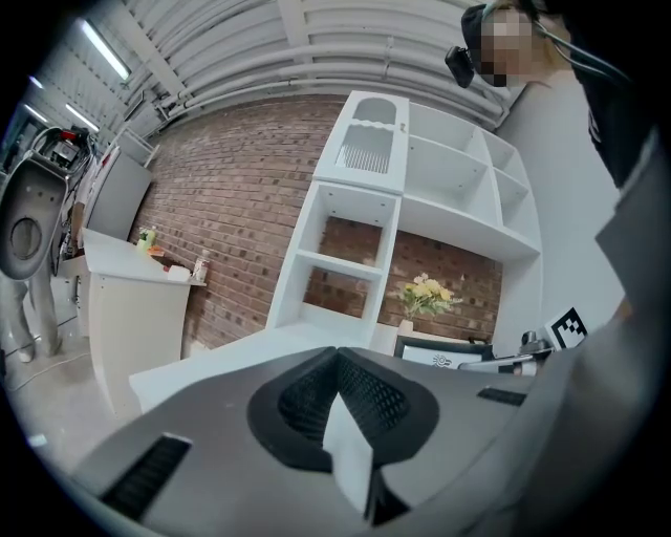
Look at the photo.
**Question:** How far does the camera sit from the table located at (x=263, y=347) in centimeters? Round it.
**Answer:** 31 cm

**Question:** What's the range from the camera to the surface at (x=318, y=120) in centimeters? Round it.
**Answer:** 93 cm

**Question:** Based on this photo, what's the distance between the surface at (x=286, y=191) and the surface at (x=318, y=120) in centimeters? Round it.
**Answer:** 69 cm

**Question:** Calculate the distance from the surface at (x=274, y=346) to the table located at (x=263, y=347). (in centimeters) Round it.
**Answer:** 3 cm

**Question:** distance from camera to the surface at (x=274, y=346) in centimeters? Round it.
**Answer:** 33 cm

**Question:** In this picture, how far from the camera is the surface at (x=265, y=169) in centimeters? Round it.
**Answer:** 88 cm

